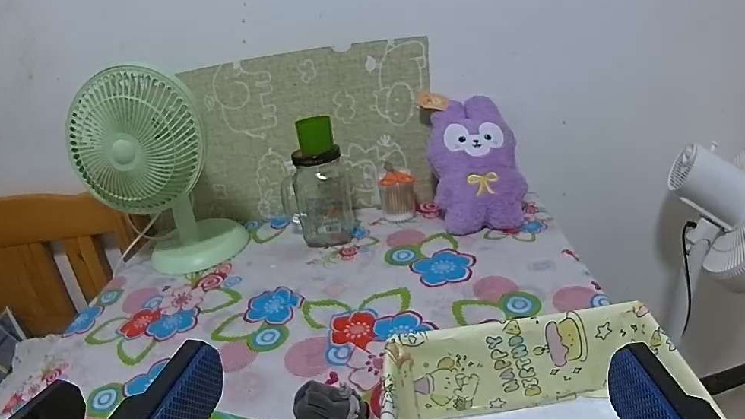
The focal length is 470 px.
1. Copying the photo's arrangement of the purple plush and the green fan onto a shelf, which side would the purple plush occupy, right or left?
right
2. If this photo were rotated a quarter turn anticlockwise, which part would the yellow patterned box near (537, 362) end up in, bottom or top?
top
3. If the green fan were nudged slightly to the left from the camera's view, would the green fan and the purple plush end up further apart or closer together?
further apart
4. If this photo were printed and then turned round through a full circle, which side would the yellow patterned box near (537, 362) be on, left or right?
right
